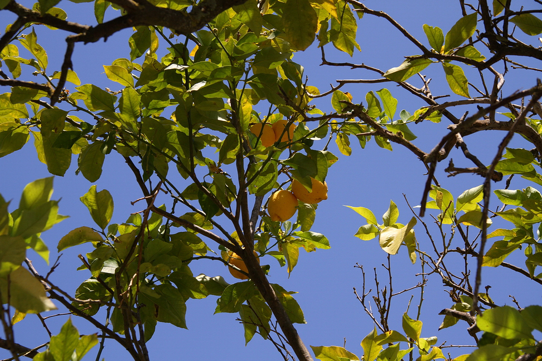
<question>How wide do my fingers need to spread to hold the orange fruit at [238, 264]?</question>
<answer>Around 73 mm across.</answer>
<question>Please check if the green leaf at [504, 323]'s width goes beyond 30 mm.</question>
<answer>yep</answer>
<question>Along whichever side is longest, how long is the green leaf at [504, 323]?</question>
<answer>I'd say 77 mm.</answer>
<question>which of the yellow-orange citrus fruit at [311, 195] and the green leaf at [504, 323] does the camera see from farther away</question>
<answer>My answer is the yellow-orange citrus fruit.</answer>
